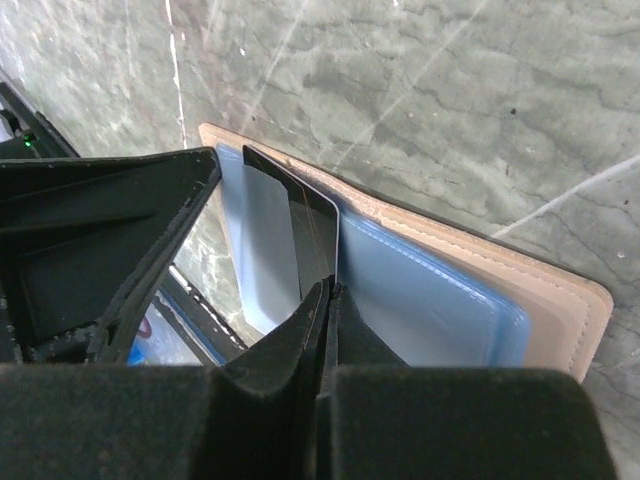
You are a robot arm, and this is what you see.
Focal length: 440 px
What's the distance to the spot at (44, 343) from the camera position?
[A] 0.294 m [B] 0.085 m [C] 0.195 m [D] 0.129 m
[D] 0.129 m

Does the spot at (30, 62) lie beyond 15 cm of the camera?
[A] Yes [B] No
[A] Yes

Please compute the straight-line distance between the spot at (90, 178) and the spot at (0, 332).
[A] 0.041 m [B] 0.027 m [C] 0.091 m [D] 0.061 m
[D] 0.061 m

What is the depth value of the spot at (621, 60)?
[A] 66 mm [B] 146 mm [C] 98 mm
[A] 66 mm

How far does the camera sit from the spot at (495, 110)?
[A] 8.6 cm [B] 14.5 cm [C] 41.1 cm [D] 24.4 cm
[A] 8.6 cm

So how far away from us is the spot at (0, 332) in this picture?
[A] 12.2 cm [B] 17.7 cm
[A] 12.2 cm

